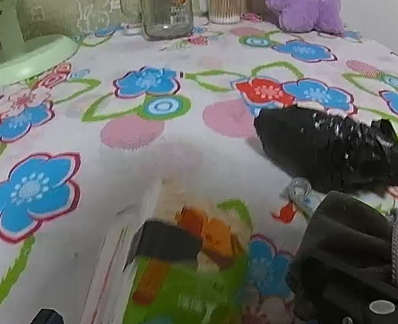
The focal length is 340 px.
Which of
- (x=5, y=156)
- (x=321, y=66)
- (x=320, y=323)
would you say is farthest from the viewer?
(x=321, y=66)

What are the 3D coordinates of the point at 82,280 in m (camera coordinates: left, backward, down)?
(0.061, -0.162, 0.061)

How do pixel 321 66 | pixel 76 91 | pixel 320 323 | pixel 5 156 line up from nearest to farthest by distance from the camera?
pixel 320 323
pixel 5 156
pixel 76 91
pixel 321 66

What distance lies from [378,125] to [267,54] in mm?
259

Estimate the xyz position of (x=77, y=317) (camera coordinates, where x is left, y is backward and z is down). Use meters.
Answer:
(0.060, -0.144, 0.074)

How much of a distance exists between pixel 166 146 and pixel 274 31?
352mm

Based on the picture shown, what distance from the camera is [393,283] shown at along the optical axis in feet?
0.326

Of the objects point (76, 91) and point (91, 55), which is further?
point (91, 55)

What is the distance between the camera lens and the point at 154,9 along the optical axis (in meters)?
0.445

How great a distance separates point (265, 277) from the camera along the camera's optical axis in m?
0.160

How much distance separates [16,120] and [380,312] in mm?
347

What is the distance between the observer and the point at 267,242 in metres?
0.178

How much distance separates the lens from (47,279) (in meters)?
0.162

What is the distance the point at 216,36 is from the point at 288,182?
335 millimetres

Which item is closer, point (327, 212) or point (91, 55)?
point (327, 212)

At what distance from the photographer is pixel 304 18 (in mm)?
486

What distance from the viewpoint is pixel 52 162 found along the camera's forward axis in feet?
0.813

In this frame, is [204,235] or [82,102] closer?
[204,235]

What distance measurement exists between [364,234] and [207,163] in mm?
134

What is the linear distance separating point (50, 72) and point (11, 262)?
0.319 m

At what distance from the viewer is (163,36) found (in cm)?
47.3

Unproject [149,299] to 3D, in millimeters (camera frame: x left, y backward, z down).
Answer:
(16, -102, 44)

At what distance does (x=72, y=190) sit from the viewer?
0.219 meters
